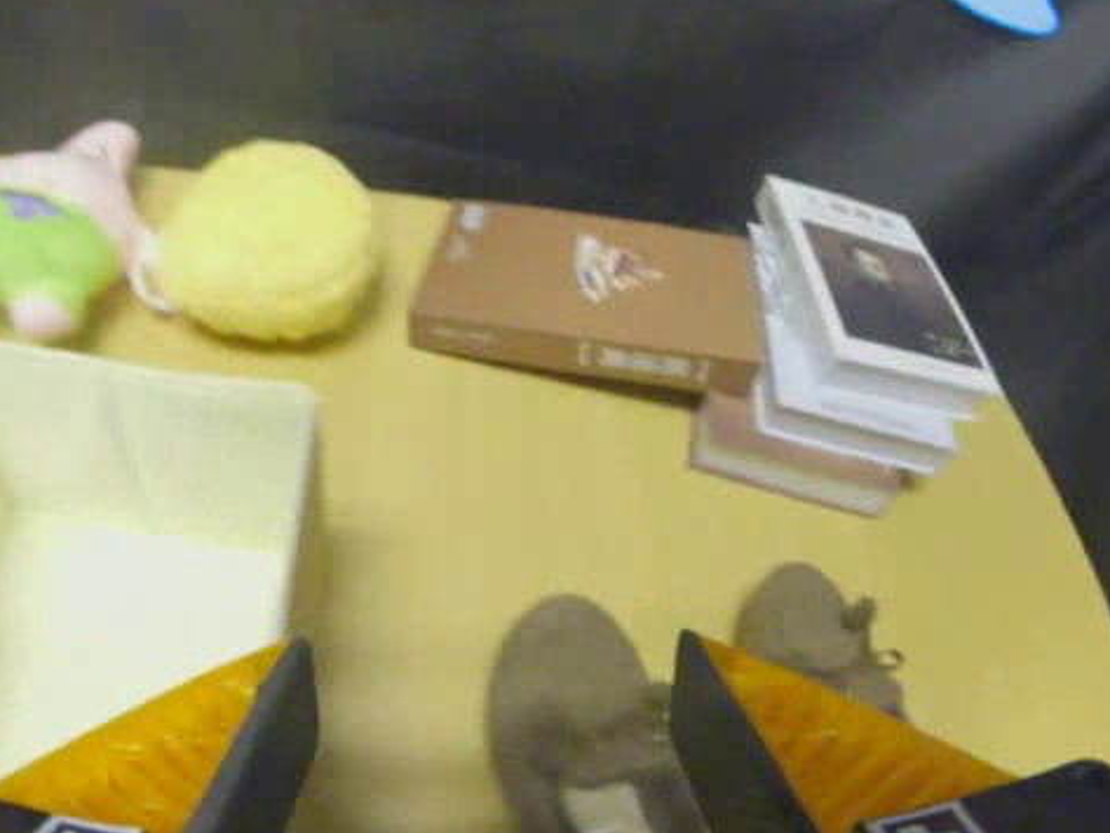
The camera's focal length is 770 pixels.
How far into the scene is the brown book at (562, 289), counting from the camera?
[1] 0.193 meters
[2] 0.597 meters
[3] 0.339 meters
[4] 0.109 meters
2
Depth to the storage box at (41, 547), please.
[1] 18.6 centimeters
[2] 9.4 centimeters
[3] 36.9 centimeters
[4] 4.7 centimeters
3
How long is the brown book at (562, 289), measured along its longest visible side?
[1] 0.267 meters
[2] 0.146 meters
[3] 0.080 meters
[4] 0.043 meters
1
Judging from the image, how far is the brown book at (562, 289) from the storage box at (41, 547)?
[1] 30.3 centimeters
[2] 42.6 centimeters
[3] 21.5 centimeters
2
